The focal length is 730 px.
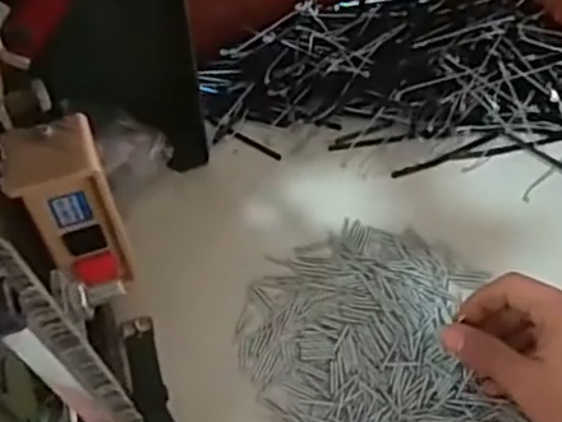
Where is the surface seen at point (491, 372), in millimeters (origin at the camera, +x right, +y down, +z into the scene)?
(123, 95, 425)

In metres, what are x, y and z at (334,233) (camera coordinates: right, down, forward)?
(0.039, 0.017, 0.539)

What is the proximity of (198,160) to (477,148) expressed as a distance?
0.218m

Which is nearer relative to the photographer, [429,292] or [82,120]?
[82,120]

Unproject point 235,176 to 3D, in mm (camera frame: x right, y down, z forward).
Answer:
(-35, -27, 570)

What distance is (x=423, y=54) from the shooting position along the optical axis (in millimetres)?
579

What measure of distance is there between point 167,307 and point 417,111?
24.6 cm

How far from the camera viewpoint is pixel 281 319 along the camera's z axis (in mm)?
497

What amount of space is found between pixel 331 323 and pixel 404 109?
0.623 ft

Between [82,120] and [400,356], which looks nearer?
[82,120]

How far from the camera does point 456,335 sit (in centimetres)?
44.8

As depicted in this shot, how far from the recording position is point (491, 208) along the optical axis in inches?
21.63

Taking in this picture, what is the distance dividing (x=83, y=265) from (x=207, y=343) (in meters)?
0.106

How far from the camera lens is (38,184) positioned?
373mm

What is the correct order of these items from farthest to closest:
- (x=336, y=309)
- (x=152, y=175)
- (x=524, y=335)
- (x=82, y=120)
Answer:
1. (x=152, y=175)
2. (x=336, y=309)
3. (x=524, y=335)
4. (x=82, y=120)

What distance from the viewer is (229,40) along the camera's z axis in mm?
598

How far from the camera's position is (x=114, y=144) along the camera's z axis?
0.512m

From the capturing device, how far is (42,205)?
38.3cm

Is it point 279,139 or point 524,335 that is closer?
point 524,335

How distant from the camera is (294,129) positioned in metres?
0.592

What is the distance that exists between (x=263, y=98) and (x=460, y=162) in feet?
0.542

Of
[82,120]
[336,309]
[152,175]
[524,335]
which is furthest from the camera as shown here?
[152,175]

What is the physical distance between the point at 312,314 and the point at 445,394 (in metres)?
0.102
